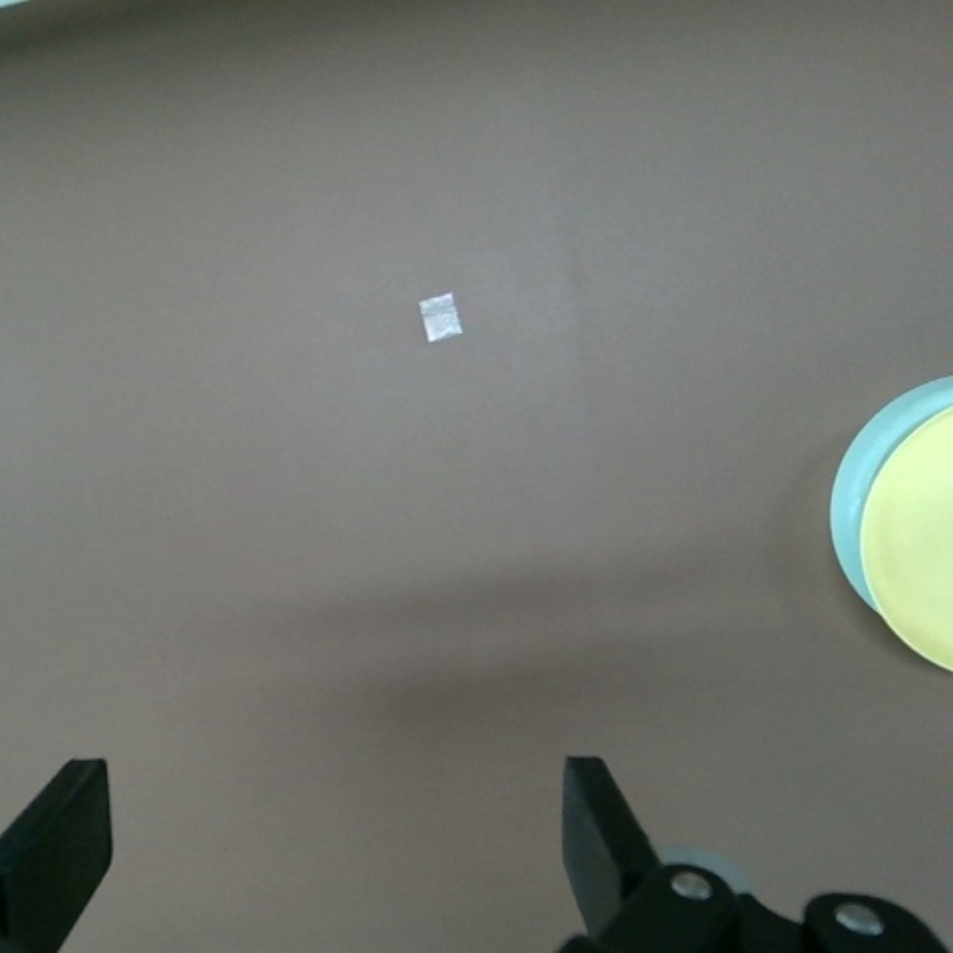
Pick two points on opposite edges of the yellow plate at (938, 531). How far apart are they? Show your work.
Real span ≈ 16.5 cm
Edge pixels: (938, 415), (938, 664)
Span in pixels = 664 - 415 = 249 px
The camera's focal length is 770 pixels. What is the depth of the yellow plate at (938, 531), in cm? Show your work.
Distance from the camera = focal length * real span / span in pixels = 770 * 16.5 / 249 = 51.0 cm
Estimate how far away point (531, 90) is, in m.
0.52
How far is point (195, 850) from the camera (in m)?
0.61
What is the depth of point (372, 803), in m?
0.58
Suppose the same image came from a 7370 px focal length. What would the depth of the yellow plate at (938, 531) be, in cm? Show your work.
Distance from the camera = focal length * real span / span in pixels = 7370 * 16.5 / 249 = 488.4 cm
